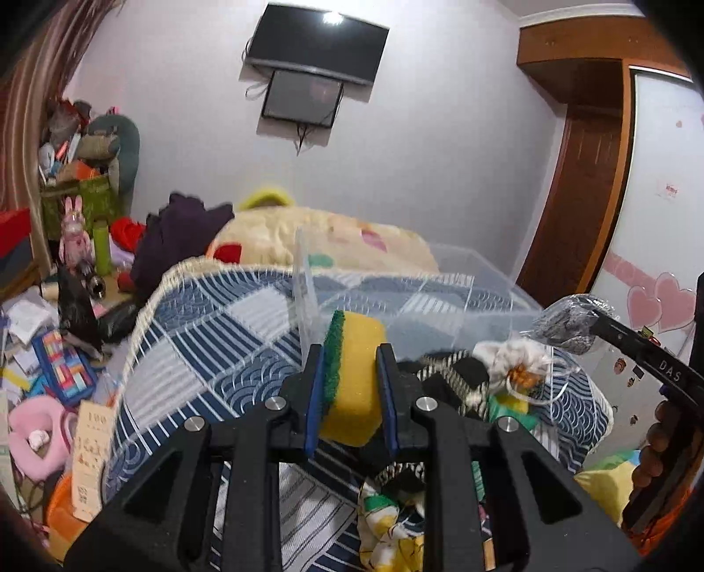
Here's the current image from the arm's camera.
- I'd like the distance from the camera to the sponge @ column 355, row 374.
A) 111 millimetres
B) 71 millimetres
C) 174 millimetres
D) 273 millimetres
- A
- Please tell me the depth of pixel column 161, row 349 as seen from the camera.
A) 197 millimetres
B) 466 millimetres
C) 303 millimetres
- A
- How far from the camera would you say pixel column 177, row 292 is?
A) 482 millimetres
B) 271 millimetres
C) 858 millimetres
- B
- Range to the quilt @ column 211, row 352?
A) 213 millimetres
B) 129 millimetres
- A
- Distance from the sponge @ column 355, row 374 to the bin @ column 440, row 291?
A) 314 millimetres
B) 143 millimetres
- A
- Who is nearer to the camera, the bin @ column 440, row 291 or pixel column 226, row 129?
A) the bin @ column 440, row 291
B) pixel column 226, row 129
- A
- I need to know which of pixel column 393, row 62 and pixel column 179, row 405 is farther from the camera.
A) pixel column 179, row 405
B) pixel column 393, row 62
- B
